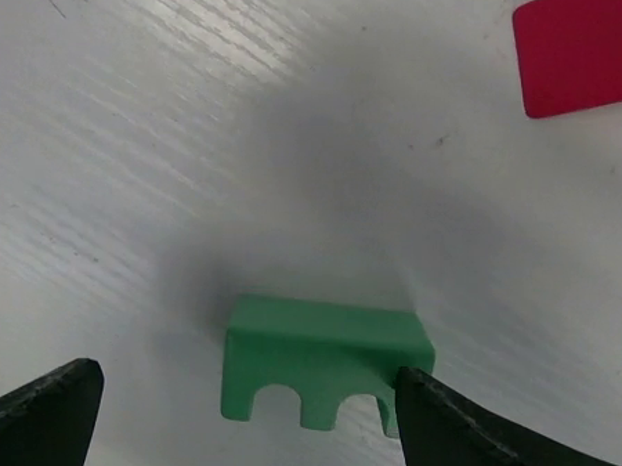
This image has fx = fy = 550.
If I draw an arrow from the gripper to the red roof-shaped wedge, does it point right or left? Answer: right
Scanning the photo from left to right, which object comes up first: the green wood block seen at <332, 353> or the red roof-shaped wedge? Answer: the green wood block
